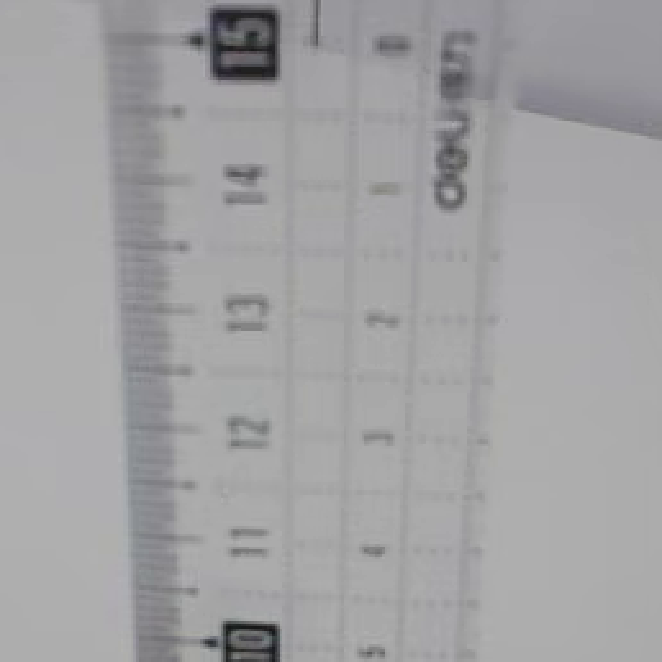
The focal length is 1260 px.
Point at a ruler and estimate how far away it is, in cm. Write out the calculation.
Location: (304, 481)
Endpoints: (132, 546), (478, 537)
Span in pixels = √((478 - 132)² + (546 - 537)²) = 346 px
Actual span ≈ 3.0 cm
Distance from the camera = focal length × actual span / span in pixels = 1260 × 3.0 / 346 = 10.9 cm
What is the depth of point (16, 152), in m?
0.735
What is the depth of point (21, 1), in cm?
93.5
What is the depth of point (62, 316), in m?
0.596
